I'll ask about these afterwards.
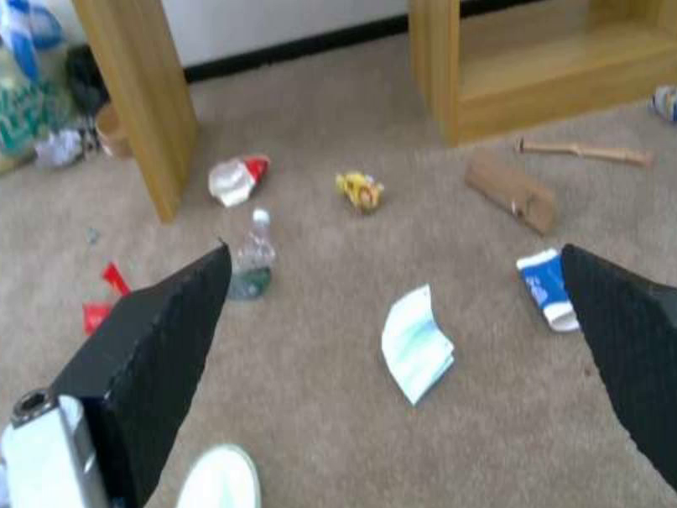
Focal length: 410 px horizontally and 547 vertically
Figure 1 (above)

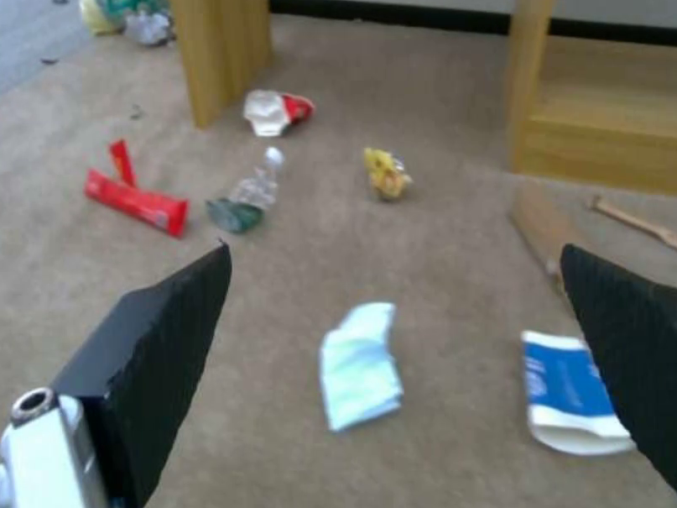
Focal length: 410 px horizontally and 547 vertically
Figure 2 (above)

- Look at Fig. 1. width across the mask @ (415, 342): 9.4 centimetres.
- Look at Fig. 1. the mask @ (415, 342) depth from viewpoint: 59.2 centimetres.
